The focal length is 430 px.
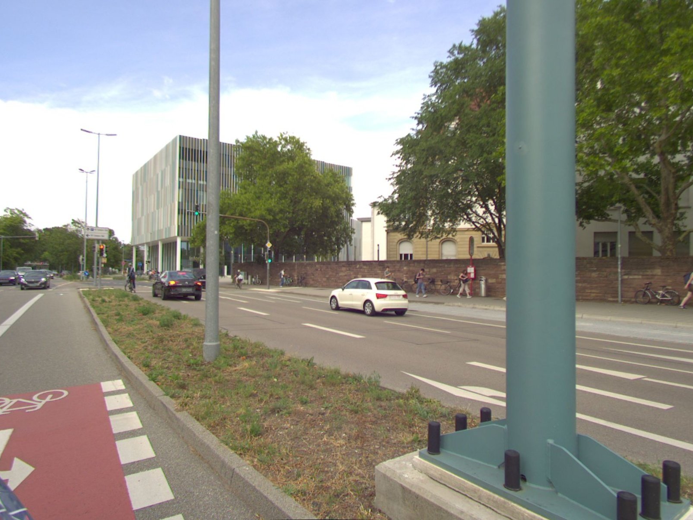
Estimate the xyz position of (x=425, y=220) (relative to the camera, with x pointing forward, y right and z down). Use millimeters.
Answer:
(27861, 4985, -2462)

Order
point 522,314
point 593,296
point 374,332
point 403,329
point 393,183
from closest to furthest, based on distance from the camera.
point 374,332 < point 403,329 < point 522,314 < point 593,296 < point 393,183

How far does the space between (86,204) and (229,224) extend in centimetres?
2902

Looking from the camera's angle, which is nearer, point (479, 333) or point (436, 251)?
point (479, 333)

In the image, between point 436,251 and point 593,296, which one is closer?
point 593,296

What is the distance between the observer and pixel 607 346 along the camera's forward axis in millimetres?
10475

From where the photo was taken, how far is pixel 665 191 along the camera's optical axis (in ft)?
83.5

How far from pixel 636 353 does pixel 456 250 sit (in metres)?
37.9

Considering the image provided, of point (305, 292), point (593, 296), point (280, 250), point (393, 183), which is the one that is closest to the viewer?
point (593, 296)

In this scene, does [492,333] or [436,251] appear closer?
[492,333]

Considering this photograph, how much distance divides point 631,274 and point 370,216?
182 feet

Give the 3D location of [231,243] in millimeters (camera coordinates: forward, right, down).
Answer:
(41995, -11285, -1602)

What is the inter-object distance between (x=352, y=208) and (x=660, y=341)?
3573 centimetres

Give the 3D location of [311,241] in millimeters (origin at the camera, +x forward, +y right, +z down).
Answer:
(50948, -4245, -2171)

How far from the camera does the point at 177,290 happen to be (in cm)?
1971

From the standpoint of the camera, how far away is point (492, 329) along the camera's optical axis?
13.6 meters

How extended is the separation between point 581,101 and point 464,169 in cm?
2163

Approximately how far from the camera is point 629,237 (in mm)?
29856

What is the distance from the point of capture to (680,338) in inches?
485

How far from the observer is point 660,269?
67.6 feet

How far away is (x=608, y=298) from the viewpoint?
22.0 metres

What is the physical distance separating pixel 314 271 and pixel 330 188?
1203cm

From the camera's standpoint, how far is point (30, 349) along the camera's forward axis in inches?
299
